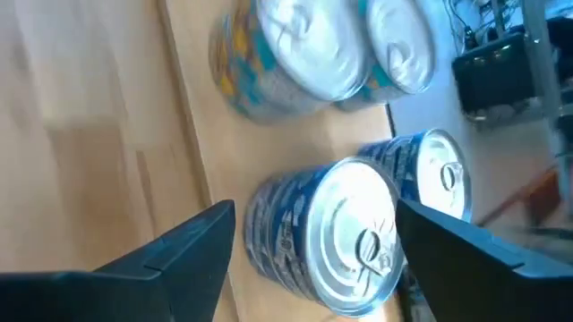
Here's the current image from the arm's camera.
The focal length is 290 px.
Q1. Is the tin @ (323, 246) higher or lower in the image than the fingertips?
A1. Lower

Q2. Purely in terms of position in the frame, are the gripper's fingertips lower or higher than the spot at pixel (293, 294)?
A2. Higher

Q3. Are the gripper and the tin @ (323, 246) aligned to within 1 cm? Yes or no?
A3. No

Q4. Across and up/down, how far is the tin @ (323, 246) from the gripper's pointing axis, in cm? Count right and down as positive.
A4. (0.5, 3.4)

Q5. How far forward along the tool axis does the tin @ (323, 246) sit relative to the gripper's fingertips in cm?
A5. 2.4

